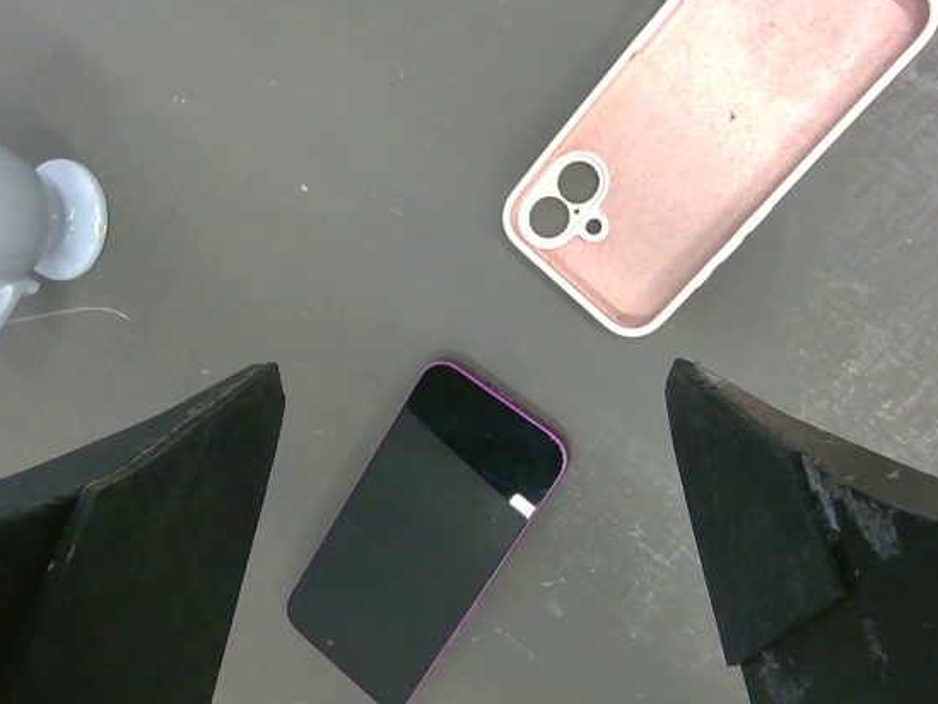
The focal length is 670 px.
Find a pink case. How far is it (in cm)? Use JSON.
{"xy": [793, 19], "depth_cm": 22.9}
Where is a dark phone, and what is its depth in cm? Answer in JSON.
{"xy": [455, 481], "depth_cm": 27.5}
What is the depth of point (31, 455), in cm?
37.5
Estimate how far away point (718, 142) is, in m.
0.24
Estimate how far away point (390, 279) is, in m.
0.29
